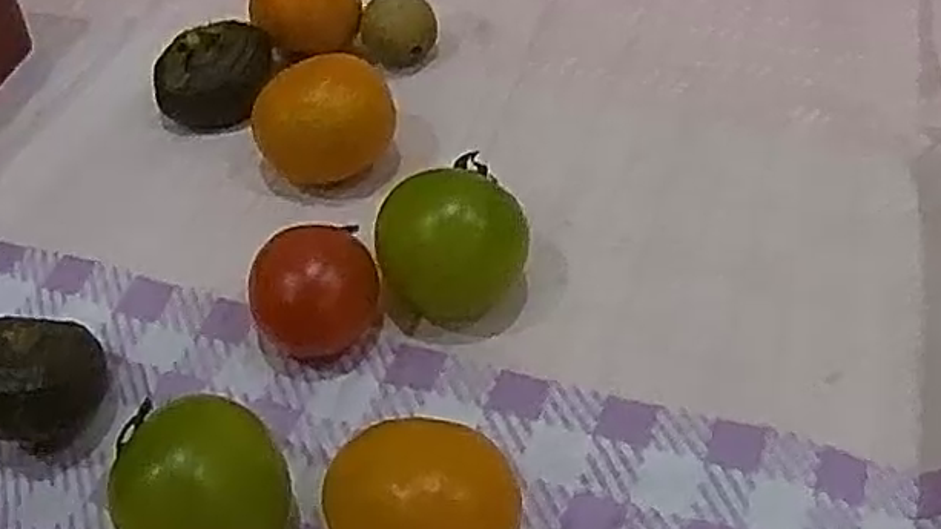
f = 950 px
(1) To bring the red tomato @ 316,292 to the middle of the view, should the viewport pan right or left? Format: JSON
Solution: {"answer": "left"}
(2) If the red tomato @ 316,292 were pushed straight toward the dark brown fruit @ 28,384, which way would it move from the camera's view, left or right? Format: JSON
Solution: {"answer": "left"}
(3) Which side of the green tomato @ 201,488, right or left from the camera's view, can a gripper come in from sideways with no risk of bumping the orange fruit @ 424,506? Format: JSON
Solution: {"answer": "left"}
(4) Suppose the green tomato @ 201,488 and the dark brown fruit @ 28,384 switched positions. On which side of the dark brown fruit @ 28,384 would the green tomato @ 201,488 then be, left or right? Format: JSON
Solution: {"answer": "left"}
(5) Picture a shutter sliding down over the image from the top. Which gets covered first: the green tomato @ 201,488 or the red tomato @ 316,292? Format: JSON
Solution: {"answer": "the red tomato"}
